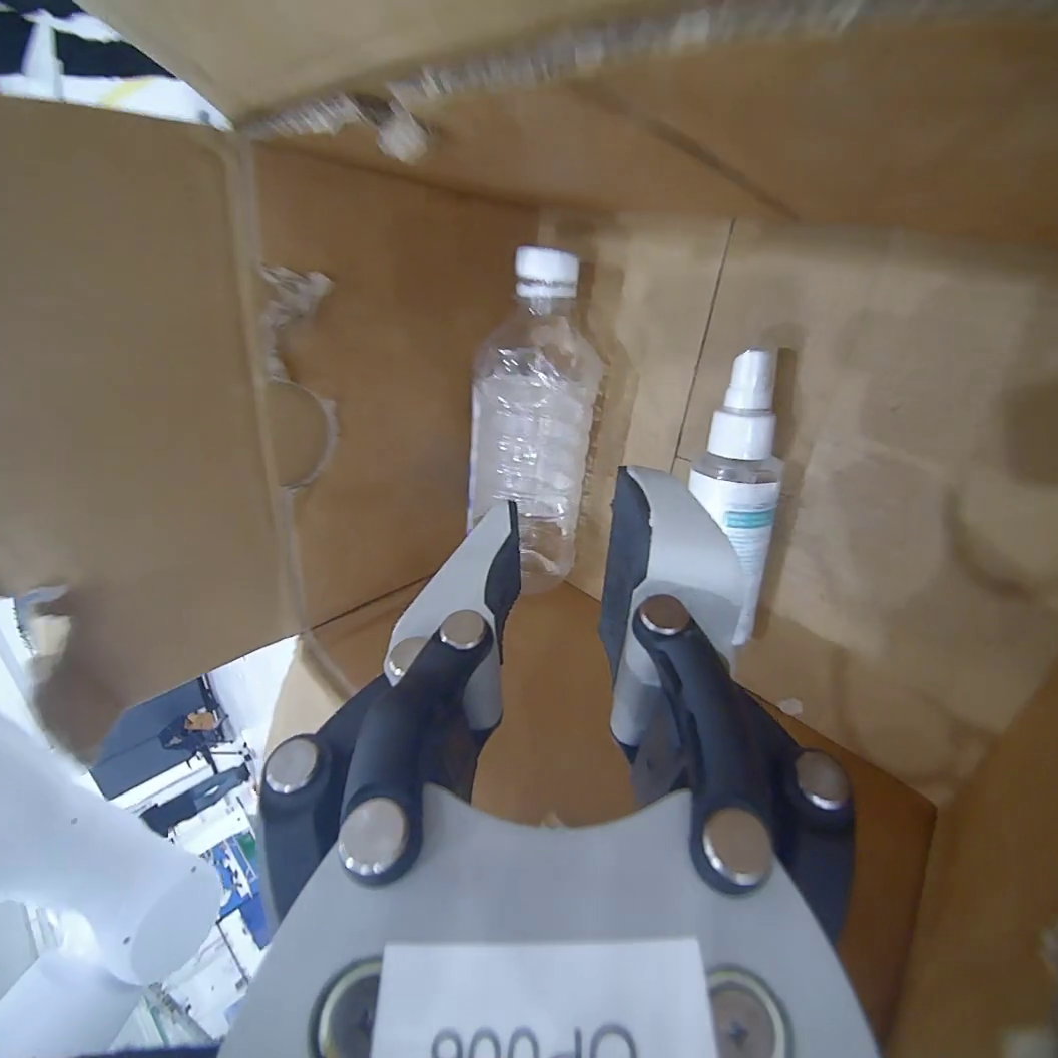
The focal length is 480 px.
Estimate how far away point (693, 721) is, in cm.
7.2
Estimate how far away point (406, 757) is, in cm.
6.6
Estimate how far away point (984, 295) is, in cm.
15.0
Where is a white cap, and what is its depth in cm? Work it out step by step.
Pixel: (742, 428)
Edges: (738, 458), (751, 349)
Apparent span = √((751 - 738)² + (458 - 349)²) = 110 px
Physical span ≈ 4.4 cm
Distance from the camera = focal length × physical span / apparent span = 480 × 4.4 / 110 = 19.2 cm
